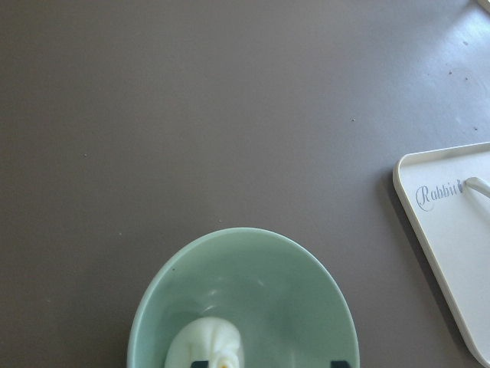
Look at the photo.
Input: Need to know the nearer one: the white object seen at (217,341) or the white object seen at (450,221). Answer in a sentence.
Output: It's the white object seen at (217,341).
